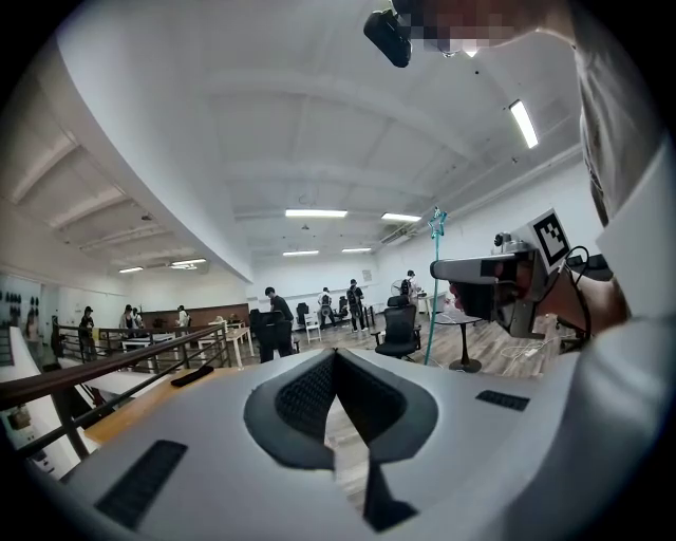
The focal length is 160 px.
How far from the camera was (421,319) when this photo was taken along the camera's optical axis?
4.248m

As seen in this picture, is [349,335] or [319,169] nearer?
[319,169]

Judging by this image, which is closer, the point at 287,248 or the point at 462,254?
the point at 462,254

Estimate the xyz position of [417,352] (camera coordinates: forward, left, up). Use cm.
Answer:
(236.3, -138.2, -138.7)

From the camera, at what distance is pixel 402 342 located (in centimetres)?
199.3

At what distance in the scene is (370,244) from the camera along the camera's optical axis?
6.439 metres

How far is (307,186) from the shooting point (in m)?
3.154

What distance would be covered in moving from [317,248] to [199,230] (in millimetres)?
4487

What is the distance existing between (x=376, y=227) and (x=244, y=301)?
5.495 meters

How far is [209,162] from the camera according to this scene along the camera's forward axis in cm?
175.5

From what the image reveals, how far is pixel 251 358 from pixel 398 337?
329.8 cm

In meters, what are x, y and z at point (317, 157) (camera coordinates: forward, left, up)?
(2.556, 0.345, 2.073)

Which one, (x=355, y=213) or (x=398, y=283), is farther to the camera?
(x=398, y=283)

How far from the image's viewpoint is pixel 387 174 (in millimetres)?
3159

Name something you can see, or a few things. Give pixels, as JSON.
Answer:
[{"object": "stick", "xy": [433, 297]}]

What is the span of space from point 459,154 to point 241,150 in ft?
14.444

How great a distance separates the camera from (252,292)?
551.6cm

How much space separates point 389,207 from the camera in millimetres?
4390
